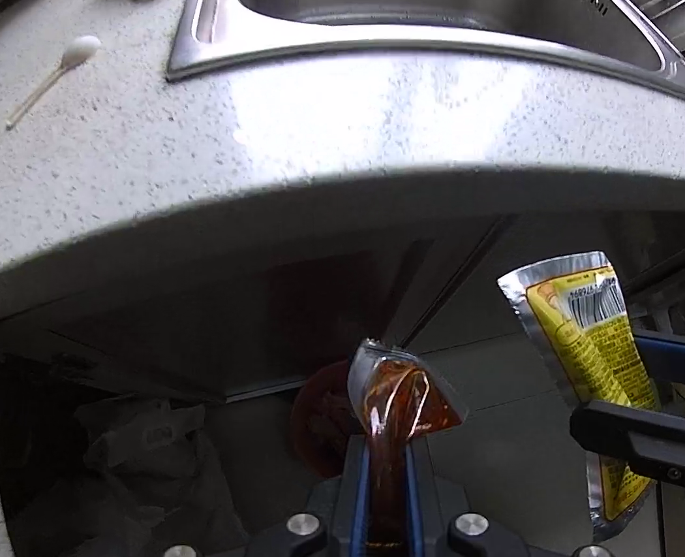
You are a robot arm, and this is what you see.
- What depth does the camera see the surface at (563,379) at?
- Roughly 101mm from the viewpoint.
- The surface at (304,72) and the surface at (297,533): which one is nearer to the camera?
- The surface at (297,533).
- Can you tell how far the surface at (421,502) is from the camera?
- The depth is 77mm.
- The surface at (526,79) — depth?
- It's roughly 184mm from the lens.
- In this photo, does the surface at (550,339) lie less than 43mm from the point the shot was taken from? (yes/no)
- no
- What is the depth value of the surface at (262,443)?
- Close to 745mm.
